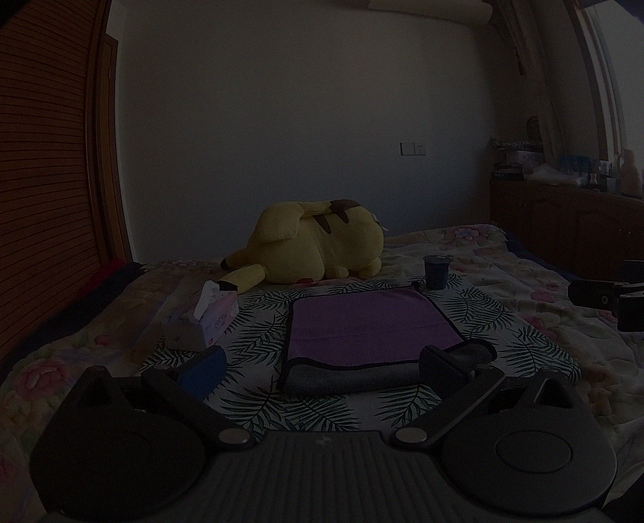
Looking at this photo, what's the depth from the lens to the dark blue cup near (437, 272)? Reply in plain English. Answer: Roughly 62.0 cm.
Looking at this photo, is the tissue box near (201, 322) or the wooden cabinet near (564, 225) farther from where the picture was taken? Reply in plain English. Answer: The farther one is the wooden cabinet.
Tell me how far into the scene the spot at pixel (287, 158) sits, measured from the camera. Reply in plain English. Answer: Around 162.6 cm.
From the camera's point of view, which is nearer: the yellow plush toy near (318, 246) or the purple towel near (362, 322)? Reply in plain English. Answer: The purple towel, it seems.
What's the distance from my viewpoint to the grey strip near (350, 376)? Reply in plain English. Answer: Its depth is about 36.0 cm.
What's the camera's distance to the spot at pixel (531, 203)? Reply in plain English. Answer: It's 136.2 cm away.
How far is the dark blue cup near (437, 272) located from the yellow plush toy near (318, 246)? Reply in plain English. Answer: Somewhere around 31.8 cm.
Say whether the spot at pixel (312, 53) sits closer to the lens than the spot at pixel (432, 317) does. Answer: No
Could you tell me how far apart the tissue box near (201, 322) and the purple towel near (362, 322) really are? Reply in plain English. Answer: It's about 26.9 cm.
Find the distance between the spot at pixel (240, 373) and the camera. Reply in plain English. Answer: I'd estimate 38.2 cm.
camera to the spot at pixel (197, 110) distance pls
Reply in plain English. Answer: 147.2 cm.
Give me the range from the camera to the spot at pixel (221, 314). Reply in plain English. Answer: Approximately 50.1 cm.
